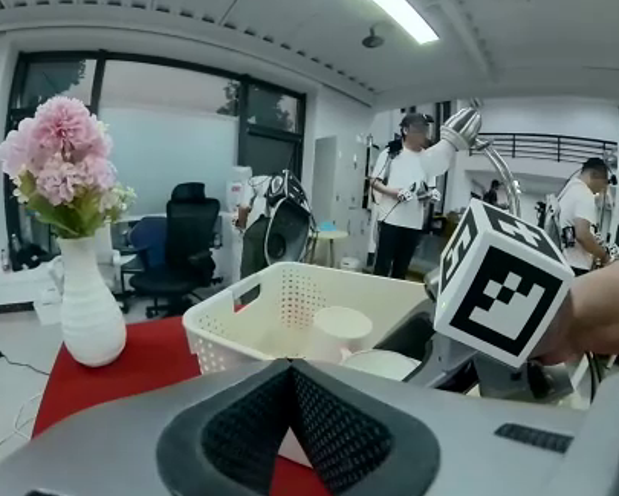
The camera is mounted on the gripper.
Give me the range from the camera to pixel (178, 323).
Answer: 41.2 cm
Depth to pixel (272, 32), please.
Answer: 195.2 cm
Identify the one closer to the camera: pixel (278, 124) or pixel (332, 449).
Answer: Pixel (332, 449)
Compute the norm of the vector from pixel (329, 417) to pixel (278, 124).
Answer: 332.2 cm
Pixel (315, 46) is how far from the camera?
Answer: 221.0 cm
Is pixel (301, 417) less than 17 cm from the camera? (yes/no)
Answer: Yes
Estimate depth: pixel (329, 417).
Answer: 7.3 cm
